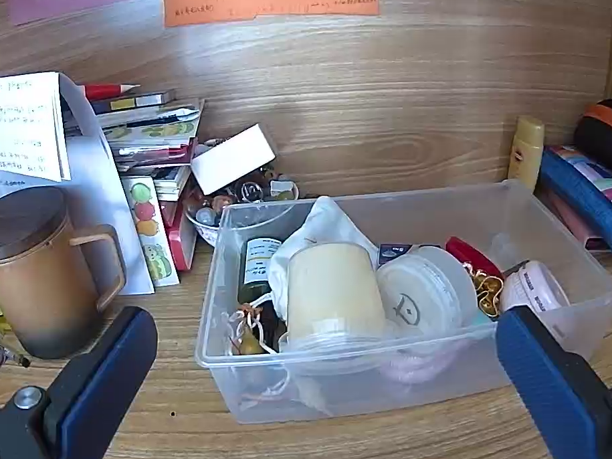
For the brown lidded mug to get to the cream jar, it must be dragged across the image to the right.
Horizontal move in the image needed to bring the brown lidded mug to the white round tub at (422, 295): right.
